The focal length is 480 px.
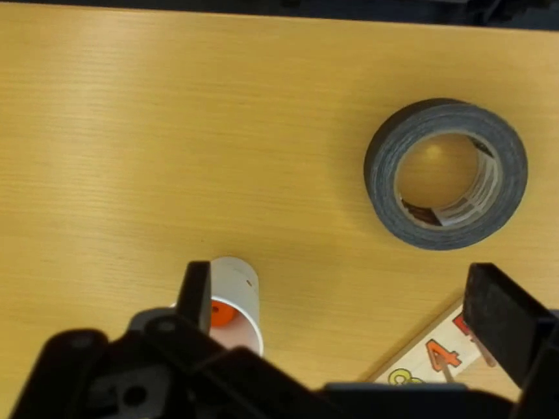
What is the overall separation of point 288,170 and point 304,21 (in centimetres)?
12.9

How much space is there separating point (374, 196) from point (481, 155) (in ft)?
0.349

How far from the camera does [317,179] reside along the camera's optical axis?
44.8 cm

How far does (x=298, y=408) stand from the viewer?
8.1 centimetres

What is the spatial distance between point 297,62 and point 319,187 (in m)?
0.114

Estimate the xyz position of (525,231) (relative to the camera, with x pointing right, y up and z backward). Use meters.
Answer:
(0.225, -0.021, -0.452)

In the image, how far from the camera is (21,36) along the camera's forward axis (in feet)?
1.383

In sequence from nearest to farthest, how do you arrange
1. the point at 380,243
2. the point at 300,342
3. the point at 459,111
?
the point at 459,111 → the point at 380,243 → the point at 300,342

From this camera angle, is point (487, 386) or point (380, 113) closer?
point (380, 113)

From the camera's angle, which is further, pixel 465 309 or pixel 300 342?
pixel 300 342

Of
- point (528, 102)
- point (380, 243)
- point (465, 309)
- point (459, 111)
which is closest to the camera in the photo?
point (465, 309)

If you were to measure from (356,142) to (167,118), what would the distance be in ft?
0.574

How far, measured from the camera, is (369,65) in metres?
0.413

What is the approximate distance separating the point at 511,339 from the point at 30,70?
449 millimetres

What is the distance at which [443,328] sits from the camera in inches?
18.77

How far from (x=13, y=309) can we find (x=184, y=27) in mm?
360

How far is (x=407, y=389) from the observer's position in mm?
98

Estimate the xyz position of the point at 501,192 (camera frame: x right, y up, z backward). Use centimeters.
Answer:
(17.7, 1.3, -39.3)

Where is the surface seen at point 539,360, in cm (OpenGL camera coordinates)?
(5.2, -3.0, -9.9)

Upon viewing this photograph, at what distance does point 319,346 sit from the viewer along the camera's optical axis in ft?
1.662

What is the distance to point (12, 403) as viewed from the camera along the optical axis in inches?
21.98

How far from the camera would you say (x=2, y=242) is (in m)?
0.489

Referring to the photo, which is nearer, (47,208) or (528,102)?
(528,102)
